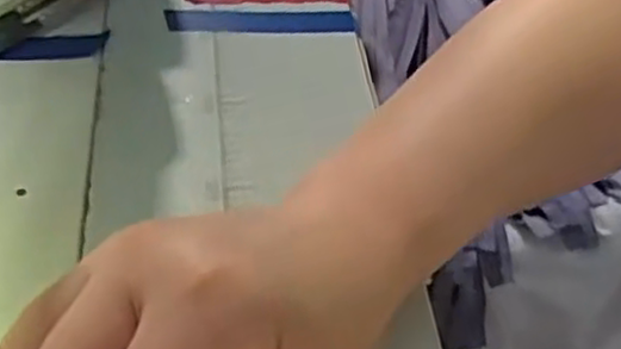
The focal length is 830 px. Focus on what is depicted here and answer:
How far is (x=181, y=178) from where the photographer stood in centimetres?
32.1

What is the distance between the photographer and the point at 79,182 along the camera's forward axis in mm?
314

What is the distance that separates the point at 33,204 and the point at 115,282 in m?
0.113

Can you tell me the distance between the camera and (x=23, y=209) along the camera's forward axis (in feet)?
0.993

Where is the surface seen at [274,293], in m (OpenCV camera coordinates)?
(-0.009, 0.029, 0.207)

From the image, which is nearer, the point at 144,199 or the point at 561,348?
the point at 144,199

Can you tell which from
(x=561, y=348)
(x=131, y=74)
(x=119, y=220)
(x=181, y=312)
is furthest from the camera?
(x=561, y=348)

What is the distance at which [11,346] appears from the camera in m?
0.213

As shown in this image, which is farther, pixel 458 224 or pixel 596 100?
pixel 596 100

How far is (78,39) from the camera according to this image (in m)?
0.377

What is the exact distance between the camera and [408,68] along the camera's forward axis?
697mm

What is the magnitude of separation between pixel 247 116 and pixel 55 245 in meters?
0.100

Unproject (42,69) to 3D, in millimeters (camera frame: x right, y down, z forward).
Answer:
(-118, -46, 356)

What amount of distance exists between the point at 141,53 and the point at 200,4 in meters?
0.048

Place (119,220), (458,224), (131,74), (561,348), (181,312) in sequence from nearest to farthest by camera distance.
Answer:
1. (181,312)
2. (458,224)
3. (119,220)
4. (131,74)
5. (561,348)

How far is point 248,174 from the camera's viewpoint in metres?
0.325

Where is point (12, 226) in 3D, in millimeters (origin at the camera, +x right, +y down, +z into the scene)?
(-110, 19, 296)

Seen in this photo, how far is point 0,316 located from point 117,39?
0.157m

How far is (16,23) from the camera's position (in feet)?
1.229

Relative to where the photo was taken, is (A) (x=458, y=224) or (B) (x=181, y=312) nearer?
(B) (x=181, y=312)

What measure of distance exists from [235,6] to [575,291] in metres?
0.399

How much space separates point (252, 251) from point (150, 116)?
0.151 metres

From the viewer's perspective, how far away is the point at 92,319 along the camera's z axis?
0.666 ft
